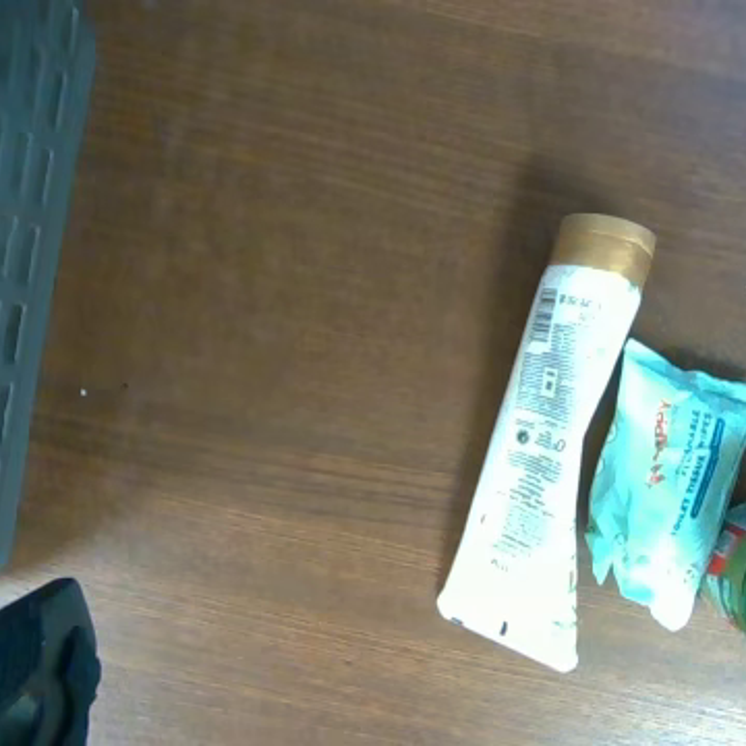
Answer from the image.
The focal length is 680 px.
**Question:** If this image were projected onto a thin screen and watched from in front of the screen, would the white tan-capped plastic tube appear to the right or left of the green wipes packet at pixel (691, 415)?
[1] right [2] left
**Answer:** 2

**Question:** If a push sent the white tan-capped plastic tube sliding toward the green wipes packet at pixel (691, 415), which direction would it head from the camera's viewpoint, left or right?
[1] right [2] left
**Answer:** 1

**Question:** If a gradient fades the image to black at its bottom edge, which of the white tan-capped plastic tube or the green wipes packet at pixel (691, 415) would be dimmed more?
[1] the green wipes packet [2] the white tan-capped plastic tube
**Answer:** 2

